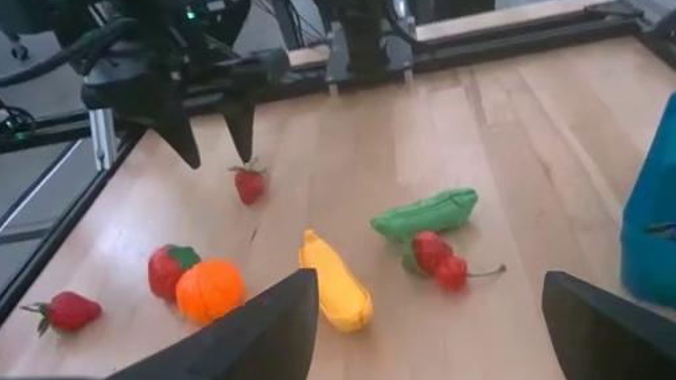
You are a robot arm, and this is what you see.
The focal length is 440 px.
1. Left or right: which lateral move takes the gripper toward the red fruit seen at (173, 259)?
left
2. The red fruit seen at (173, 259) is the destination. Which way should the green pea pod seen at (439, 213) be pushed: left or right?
left
